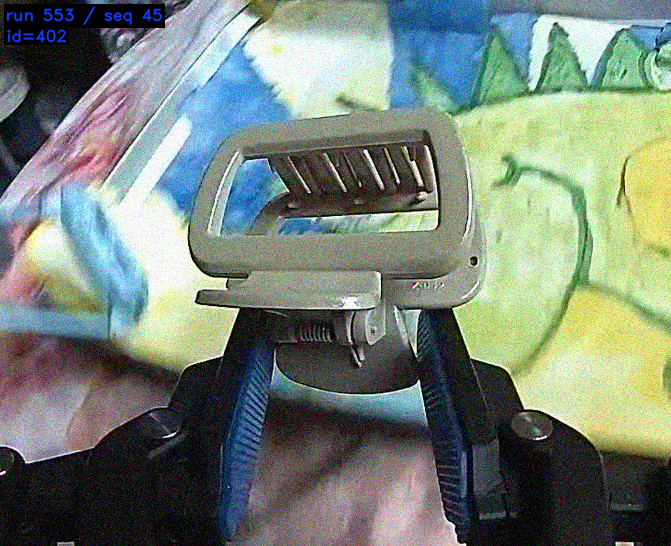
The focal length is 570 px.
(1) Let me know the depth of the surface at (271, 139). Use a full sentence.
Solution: The distance from the camera to the surface at (271, 139) comes out to 11.8 cm.
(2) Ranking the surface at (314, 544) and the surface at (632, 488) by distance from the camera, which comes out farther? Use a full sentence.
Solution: In terms of distance to the camera, between the surface at (314, 544) and the surface at (632, 488) the larger belongs to the surface at (314, 544).
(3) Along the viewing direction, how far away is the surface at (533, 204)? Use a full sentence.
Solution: From the lens, the surface at (533, 204) is about 21.9 cm away.
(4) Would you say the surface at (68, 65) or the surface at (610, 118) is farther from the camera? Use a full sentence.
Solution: Between the surface at (68, 65) and the surface at (610, 118), the object deeper in the scene is the surface at (68, 65).
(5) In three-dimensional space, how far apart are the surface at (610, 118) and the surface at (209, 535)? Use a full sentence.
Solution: Measured point to point, the surface at (610, 118) and the surface at (209, 535) are 23.9 cm apart.
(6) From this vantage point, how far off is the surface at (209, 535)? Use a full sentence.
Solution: The image puts the surface at (209, 535) at a depth of 7.1 cm.
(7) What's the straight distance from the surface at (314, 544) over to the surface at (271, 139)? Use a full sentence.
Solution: The straight-line distance between the surface at (314, 544) and the surface at (271, 139) is 11.9 cm.
